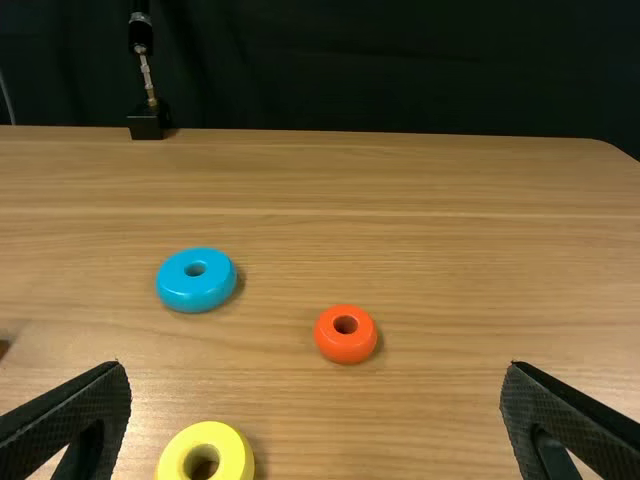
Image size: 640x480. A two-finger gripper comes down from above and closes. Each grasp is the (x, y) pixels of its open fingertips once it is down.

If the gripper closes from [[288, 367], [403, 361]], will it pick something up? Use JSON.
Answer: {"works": false, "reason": "slips"}

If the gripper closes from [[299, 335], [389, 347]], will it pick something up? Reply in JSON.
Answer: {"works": true}

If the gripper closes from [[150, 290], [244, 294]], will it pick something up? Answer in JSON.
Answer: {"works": true}

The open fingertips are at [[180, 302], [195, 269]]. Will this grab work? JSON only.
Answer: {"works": false, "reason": "too_narrow"}

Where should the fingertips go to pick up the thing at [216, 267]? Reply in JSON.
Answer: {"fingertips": [[144, 297], [249, 274]]}

